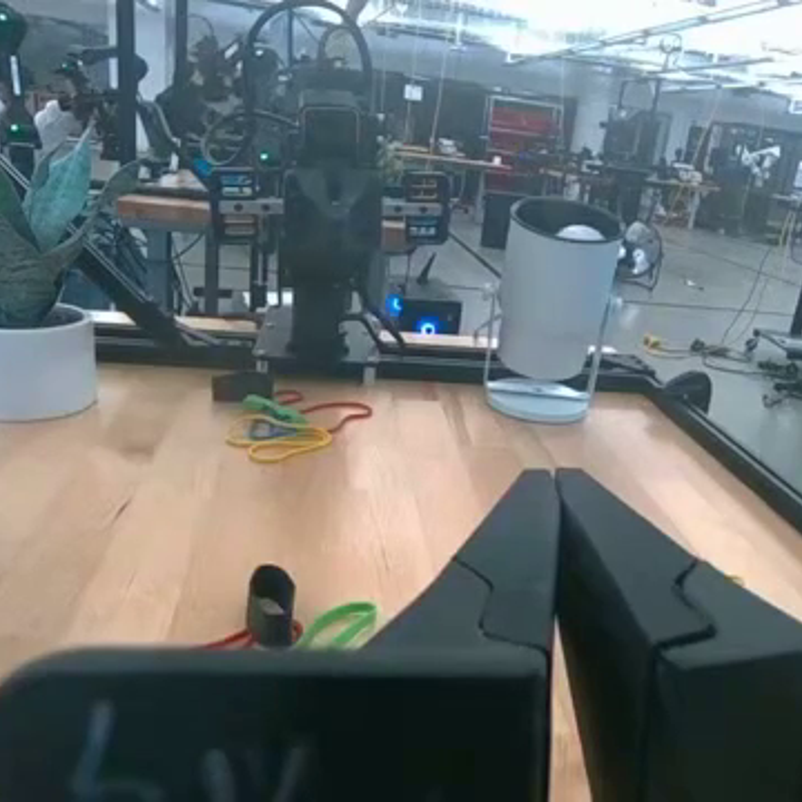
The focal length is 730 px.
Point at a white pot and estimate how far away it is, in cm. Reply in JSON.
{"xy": [25, 368], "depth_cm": 54.1}
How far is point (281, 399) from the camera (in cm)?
66.8
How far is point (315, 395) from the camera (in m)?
0.688
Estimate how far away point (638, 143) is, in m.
4.245
